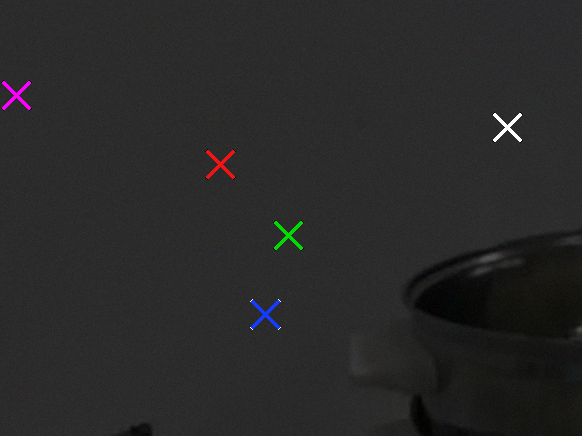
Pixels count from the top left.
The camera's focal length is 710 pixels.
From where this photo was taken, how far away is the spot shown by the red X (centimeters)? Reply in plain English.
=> About 65.4 cm from the camera.
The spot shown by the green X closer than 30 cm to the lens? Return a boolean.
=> false
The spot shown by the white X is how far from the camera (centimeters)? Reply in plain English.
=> I'd estimate 67.0 cm.
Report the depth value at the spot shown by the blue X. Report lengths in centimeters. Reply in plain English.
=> That's 67.2 cm.
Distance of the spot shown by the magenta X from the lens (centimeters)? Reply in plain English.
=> Approximately 63.3 cm.
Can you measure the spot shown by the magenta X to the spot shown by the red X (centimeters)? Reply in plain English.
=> Just about 19.3 cm.
